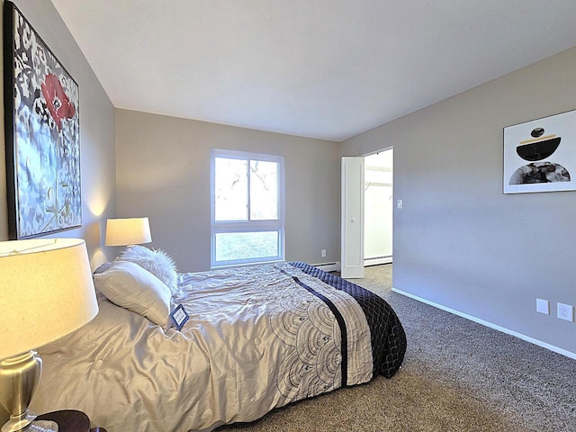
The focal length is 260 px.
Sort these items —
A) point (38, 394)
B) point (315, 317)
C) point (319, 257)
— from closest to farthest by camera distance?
1. point (38, 394)
2. point (315, 317)
3. point (319, 257)

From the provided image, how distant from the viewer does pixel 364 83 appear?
2576 millimetres

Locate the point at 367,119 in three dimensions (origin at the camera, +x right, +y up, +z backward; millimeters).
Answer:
(1133, 1377, -3664)

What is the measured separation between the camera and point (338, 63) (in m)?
2.22

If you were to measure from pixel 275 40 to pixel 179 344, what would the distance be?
6.92 feet

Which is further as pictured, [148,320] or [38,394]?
[148,320]

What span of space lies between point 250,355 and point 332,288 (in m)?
0.86

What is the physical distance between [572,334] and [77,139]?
411cm

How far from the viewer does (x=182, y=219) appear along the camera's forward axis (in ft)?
12.1

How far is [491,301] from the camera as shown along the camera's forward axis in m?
2.61

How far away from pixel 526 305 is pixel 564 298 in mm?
290

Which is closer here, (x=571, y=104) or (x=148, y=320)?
(x=148, y=320)

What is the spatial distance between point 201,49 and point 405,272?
3.47 meters

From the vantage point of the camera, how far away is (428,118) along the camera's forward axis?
126 inches

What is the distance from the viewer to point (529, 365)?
198cm

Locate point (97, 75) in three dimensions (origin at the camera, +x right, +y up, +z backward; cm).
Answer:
(-179, 133, -243)

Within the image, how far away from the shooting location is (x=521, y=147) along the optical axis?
2373 millimetres

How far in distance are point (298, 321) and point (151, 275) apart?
1.00 m

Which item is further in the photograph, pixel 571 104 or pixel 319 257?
pixel 319 257

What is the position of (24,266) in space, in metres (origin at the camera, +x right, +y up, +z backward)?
(-0.59, -0.11, -0.57)

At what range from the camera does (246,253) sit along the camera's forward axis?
4227mm

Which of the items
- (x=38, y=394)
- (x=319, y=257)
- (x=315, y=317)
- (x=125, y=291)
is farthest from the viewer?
(x=319, y=257)

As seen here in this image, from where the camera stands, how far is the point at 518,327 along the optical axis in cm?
241
